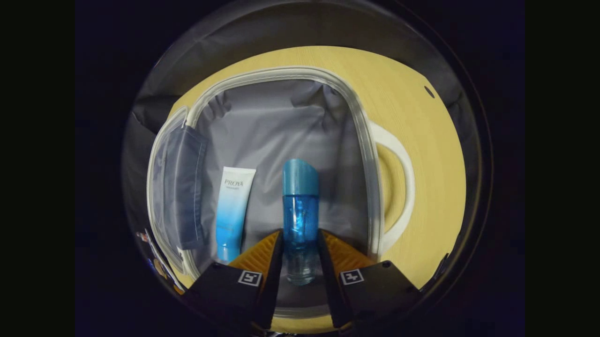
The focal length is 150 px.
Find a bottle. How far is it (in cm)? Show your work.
Location: (300, 220)
Endpoints: (283, 222), (318, 221)
Size in the image = √((318 − 283)² + (222 − 221)²) = 35 px
Real size ≈ 3.4 cm
Depth = focal length × real size ÷ size in the image = 150 × 3.4 ÷ 35 = 14.6 cm
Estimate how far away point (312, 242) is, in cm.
14.1
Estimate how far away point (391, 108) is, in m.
0.195
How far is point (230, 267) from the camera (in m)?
0.077
